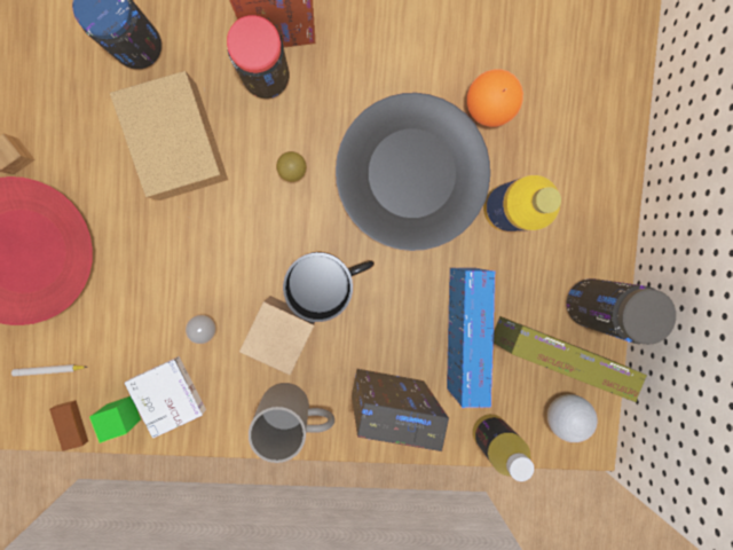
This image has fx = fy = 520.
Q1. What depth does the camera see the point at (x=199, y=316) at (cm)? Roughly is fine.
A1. 70 centimeters

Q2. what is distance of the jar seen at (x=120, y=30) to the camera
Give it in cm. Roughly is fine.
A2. 59 centimeters

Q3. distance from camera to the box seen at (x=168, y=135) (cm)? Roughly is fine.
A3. 65 centimeters

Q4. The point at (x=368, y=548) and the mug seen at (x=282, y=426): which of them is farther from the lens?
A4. the point at (x=368, y=548)

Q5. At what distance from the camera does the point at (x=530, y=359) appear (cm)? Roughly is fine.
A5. 67 centimeters

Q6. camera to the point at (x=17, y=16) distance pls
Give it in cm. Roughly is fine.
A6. 69 centimeters

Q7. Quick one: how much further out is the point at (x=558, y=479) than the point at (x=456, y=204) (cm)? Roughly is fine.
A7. 71 centimeters

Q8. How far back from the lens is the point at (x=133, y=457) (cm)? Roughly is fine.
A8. 136 centimeters

